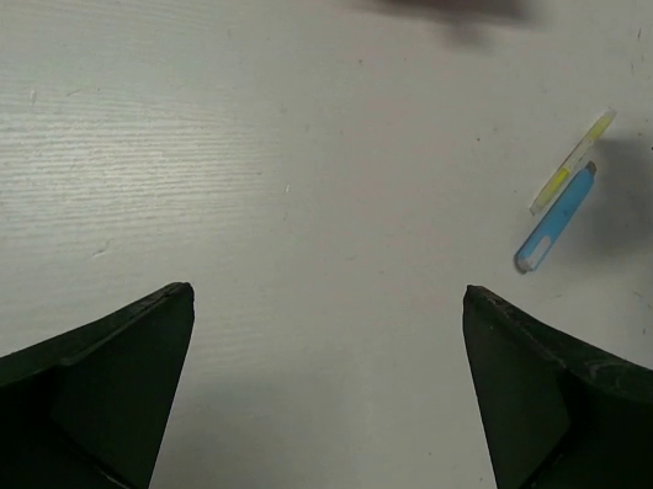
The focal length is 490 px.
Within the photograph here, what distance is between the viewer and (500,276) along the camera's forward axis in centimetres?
37.3

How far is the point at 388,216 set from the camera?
33.1 cm

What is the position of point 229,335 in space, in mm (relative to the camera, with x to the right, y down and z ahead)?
(-55, 52, 277)

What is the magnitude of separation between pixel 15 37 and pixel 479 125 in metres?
0.306

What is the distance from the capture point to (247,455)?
10.84 inches

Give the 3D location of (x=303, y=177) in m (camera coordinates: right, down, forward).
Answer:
(-0.014, -0.042, 0.305)

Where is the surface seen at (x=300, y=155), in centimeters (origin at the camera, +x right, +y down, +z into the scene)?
(-1.6, -5.6, 30.4)

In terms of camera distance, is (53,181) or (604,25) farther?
(604,25)

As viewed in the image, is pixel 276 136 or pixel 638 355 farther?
pixel 638 355

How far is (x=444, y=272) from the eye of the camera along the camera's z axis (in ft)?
1.143

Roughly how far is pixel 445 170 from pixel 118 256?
9.04 inches

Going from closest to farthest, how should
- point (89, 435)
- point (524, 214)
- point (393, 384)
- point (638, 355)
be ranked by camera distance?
1. point (89, 435)
2. point (393, 384)
3. point (524, 214)
4. point (638, 355)

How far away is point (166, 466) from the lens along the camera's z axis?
0.840ft

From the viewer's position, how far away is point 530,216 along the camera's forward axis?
15.45 inches

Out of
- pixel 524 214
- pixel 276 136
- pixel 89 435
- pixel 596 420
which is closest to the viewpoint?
pixel 596 420

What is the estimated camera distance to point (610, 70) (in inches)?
18.10

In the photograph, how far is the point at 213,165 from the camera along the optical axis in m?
0.280

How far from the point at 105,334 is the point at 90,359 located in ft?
0.034

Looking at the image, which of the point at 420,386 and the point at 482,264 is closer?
the point at 420,386

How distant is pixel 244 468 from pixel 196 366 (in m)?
0.065

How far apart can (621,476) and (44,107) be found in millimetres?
274

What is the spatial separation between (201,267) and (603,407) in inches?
9.15

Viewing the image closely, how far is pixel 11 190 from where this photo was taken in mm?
235
